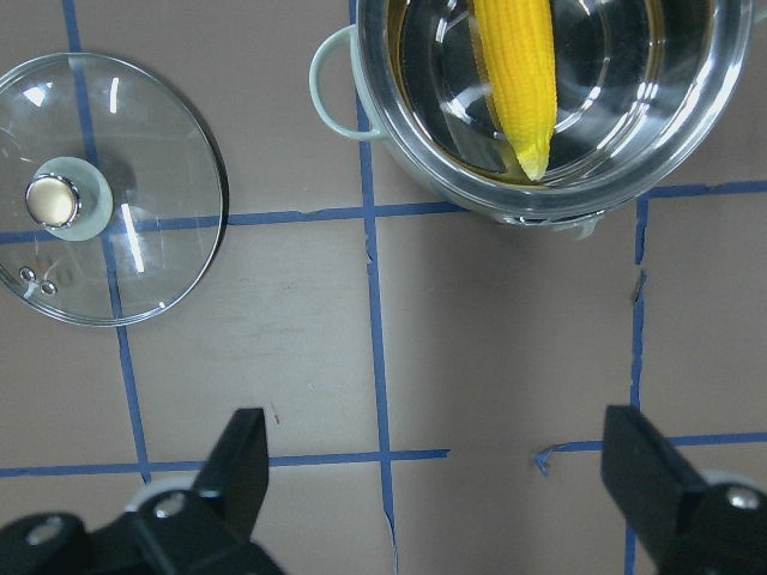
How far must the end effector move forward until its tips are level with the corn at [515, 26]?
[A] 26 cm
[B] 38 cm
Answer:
A
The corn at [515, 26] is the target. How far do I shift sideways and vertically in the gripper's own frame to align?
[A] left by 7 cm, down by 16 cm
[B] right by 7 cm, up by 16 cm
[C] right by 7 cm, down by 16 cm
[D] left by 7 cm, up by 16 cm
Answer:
B
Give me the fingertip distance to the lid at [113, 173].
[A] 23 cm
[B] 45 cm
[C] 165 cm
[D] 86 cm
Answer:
B
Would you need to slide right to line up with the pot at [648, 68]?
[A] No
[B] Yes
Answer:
B
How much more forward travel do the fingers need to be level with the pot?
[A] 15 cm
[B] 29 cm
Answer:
B
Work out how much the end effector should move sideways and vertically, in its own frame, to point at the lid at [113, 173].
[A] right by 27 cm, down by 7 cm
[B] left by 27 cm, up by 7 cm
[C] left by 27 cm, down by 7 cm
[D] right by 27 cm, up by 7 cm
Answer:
B
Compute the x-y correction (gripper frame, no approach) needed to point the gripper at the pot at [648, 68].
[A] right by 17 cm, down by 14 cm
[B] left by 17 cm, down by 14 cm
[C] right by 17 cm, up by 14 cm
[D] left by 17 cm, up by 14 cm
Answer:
C
